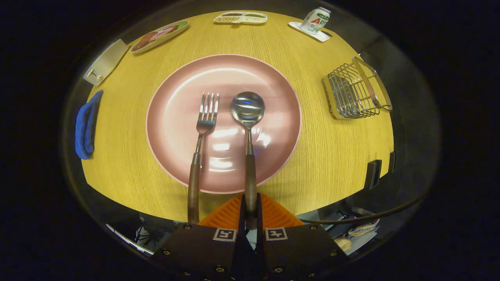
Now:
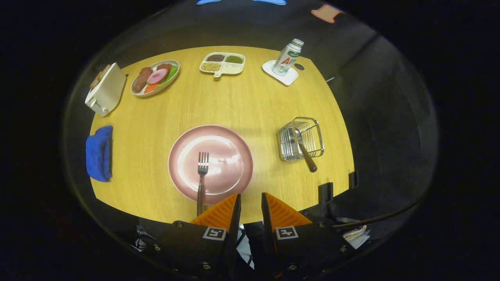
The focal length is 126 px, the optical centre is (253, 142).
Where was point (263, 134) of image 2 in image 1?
[304, 78]
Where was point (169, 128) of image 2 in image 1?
[165, 72]
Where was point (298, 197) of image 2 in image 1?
[348, 177]
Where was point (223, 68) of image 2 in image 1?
[242, 20]
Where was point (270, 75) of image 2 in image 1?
[300, 31]
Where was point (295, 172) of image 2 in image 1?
[348, 138]
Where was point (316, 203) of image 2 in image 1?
[362, 187]
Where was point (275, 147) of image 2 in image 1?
[322, 98]
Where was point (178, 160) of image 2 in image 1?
[165, 110]
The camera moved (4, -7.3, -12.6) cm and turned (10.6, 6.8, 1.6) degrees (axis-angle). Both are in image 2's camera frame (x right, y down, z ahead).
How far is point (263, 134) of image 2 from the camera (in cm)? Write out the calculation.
Same point in image 1: (304, 78)
Lens distortion: too large to triangulate
Estimated depth ≈ 34.6 cm
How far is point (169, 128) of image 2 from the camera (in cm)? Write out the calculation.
Same point in image 1: (165, 72)
Lens distortion: too large to triangulate
Estimated depth ≈ 28.2 cm
